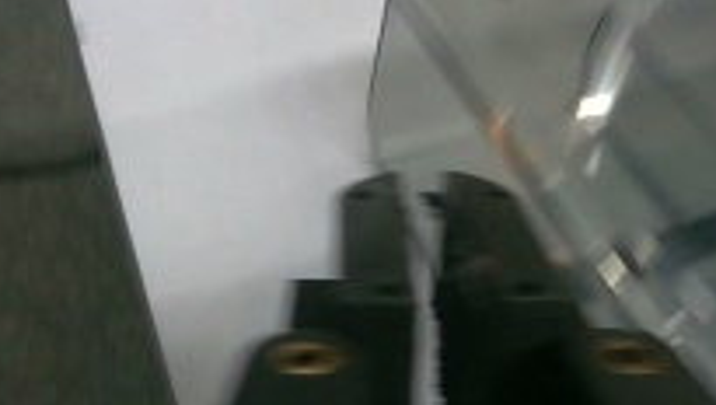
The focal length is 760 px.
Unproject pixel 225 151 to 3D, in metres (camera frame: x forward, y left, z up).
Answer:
(0.180, 0.032, 0.012)

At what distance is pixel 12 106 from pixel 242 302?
0.903 m

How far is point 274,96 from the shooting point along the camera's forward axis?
0.193 meters

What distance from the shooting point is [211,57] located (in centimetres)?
19.8

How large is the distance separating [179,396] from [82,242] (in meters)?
0.758

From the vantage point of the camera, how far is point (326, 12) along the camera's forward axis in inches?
8.45

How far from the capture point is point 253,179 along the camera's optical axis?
176 millimetres

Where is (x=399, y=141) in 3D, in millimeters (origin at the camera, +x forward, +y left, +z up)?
(175, -10, 14)

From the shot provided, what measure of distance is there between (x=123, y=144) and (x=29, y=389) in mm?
659

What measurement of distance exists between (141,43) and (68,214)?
2.384ft

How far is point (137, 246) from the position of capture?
164 millimetres

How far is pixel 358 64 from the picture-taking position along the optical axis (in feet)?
0.669

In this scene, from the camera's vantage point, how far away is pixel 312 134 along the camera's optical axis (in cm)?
18.7

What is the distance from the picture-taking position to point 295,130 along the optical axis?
18.7 cm

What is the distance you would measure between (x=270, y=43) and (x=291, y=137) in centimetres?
3.4

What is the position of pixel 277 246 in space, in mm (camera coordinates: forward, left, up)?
(167, 18, -10)

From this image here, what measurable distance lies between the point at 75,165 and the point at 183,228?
0.804 metres

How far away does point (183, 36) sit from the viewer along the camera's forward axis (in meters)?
0.201
